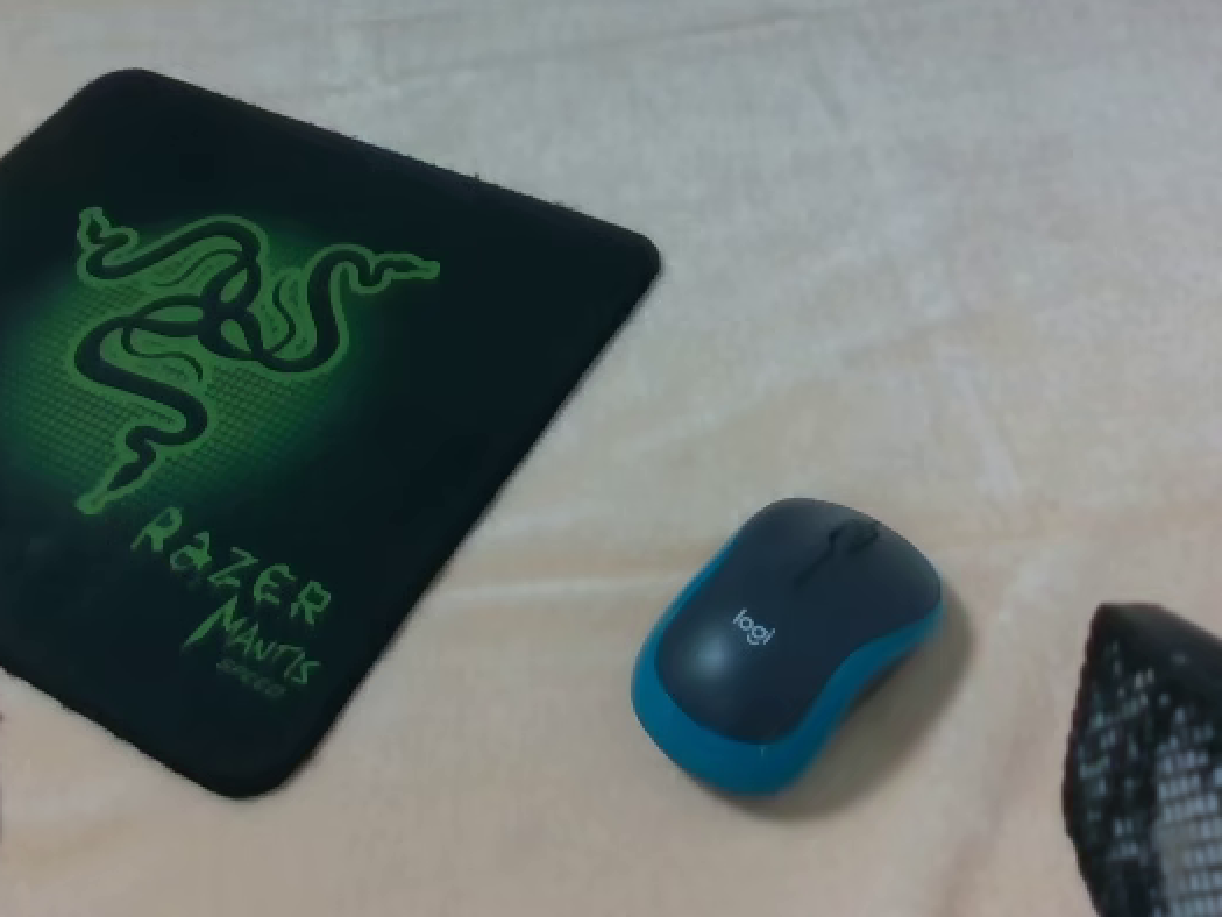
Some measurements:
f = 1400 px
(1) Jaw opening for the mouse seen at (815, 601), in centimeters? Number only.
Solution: 5.2
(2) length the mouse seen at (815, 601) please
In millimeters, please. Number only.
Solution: 90
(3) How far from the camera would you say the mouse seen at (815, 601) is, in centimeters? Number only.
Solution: 37.4
